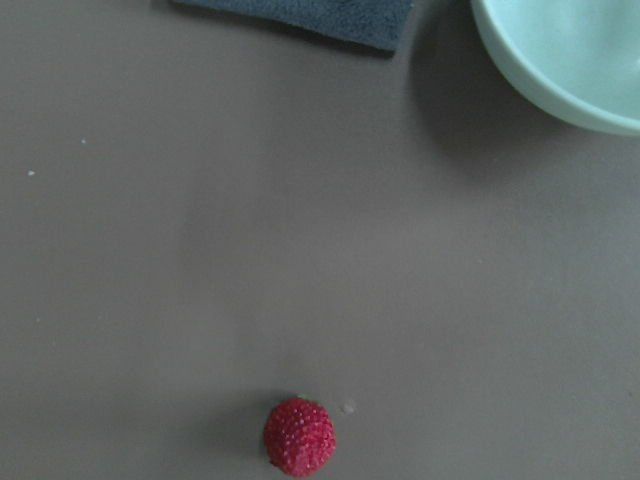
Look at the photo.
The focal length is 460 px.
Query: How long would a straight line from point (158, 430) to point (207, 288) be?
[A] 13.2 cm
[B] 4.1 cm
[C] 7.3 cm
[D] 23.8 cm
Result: C
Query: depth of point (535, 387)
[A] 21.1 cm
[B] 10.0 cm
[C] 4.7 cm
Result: A
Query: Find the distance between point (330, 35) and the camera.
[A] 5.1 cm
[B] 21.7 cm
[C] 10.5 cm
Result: B
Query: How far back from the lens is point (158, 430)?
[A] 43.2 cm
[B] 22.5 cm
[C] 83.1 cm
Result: B
